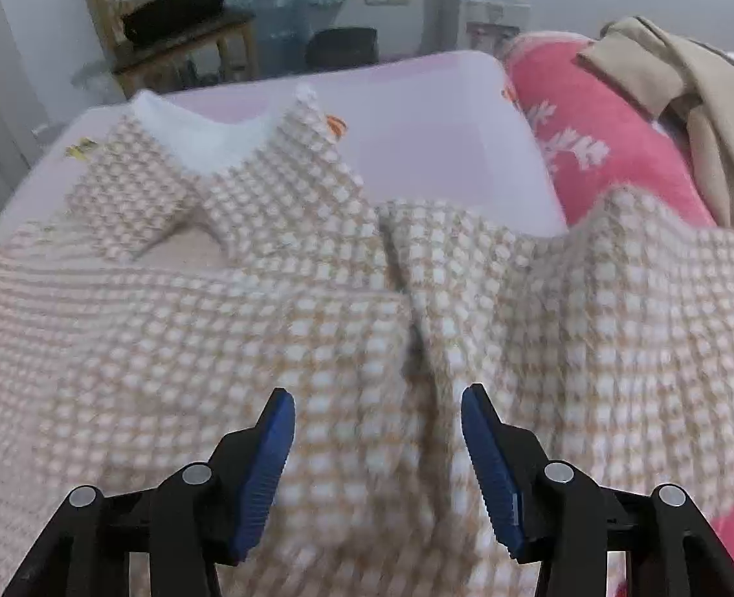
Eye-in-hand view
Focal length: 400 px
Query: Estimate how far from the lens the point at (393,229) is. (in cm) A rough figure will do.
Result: 21 cm.
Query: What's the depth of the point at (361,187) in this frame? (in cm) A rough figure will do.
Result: 23 cm.
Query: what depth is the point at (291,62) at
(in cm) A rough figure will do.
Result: 133 cm.
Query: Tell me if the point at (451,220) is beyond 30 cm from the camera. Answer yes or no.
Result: No.
